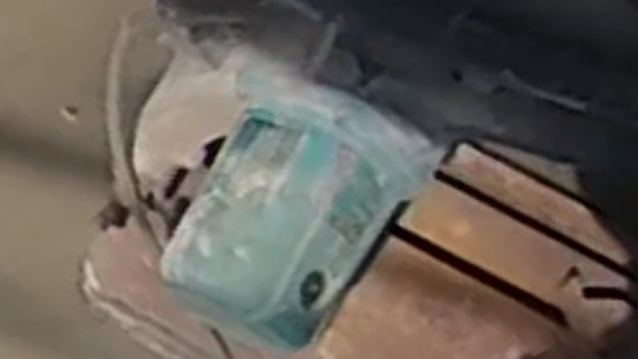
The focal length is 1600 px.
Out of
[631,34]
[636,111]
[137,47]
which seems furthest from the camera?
[137,47]

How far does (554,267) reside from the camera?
51.77 inches

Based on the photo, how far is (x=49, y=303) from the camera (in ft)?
4.39

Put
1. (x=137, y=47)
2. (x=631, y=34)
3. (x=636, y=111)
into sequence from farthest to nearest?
(x=137, y=47), (x=631, y=34), (x=636, y=111)

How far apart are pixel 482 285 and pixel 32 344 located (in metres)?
0.38

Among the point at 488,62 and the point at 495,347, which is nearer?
the point at 488,62

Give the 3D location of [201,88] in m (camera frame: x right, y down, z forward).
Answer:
(-0.086, -0.067, 1.166)

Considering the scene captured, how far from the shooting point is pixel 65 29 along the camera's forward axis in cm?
140.9

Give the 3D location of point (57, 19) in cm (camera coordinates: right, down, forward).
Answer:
(-23.3, -14.3, 141.5)

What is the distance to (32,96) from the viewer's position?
139.8 centimetres

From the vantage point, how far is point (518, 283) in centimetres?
130.5

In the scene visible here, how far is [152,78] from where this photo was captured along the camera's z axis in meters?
1.19

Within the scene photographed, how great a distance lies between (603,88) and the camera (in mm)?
837

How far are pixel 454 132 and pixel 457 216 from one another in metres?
0.35

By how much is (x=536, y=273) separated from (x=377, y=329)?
13.9cm

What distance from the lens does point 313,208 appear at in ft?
3.23

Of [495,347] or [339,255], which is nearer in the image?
[339,255]

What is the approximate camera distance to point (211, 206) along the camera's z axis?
998 mm

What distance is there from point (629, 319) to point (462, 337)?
138 millimetres

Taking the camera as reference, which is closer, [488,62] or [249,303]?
[488,62]

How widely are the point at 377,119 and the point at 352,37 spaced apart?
0.277ft

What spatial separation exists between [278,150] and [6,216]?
1.407 feet

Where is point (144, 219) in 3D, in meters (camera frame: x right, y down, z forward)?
(-0.137, 0.031, 1.248)
